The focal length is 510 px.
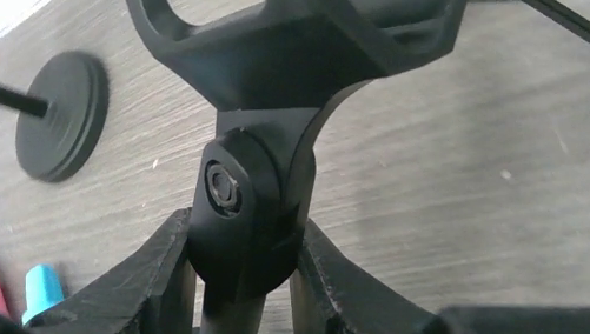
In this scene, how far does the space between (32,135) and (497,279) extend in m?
0.361

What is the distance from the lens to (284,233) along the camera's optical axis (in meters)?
0.112

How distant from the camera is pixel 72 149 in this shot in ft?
1.214

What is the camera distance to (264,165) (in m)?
0.105

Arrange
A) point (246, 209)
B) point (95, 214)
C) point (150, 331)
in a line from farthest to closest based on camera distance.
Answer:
point (95, 214), point (246, 209), point (150, 331)

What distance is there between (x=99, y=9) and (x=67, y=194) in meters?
0.163

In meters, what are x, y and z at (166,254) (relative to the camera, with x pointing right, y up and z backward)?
(-0.028, -0.019, -0.108)

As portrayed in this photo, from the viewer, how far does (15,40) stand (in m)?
0.507

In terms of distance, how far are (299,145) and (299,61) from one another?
0.79 inches

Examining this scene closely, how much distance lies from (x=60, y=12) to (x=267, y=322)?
1.219 feet

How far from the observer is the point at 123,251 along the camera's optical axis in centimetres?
32.9

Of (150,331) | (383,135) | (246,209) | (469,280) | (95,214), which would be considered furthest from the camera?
(95,214)

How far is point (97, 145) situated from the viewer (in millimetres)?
376

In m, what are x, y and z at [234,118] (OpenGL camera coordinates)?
(-0.013, 0.010, -0.109)

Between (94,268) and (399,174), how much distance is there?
224mm

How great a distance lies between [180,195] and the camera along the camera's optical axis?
31.1 centimetres

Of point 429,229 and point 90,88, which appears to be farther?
point 90,88

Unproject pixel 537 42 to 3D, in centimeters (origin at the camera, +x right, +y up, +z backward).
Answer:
(9.9, 5.1, -21.6)

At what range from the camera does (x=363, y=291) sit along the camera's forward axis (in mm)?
91

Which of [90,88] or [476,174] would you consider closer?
[476,174]

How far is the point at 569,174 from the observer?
0.197m

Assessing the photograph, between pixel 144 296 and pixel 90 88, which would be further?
pixel 90 88
